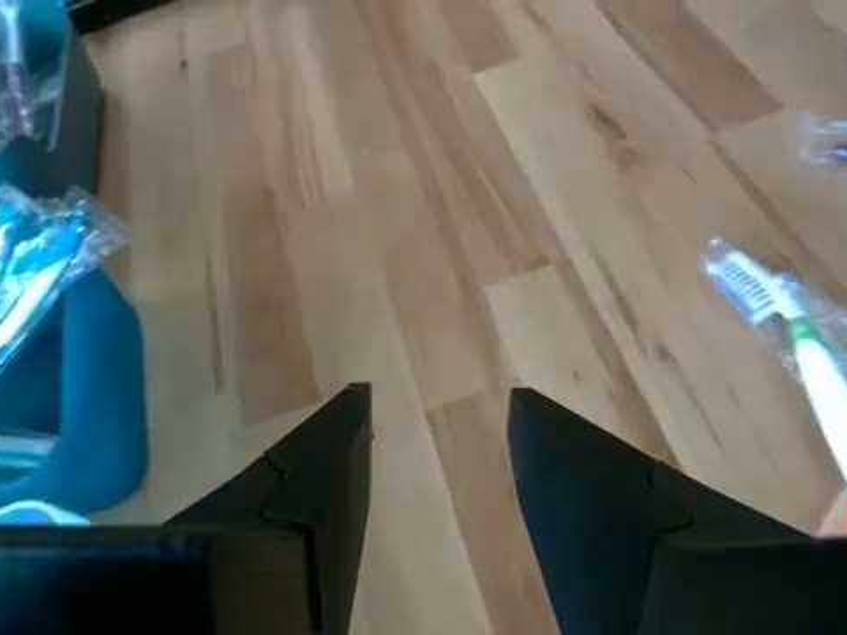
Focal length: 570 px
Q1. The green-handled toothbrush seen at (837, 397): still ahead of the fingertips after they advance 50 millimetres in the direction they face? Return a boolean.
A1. True

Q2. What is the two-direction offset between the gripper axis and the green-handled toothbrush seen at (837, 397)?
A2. Right: 148 millimetres / down: 38 millimetres

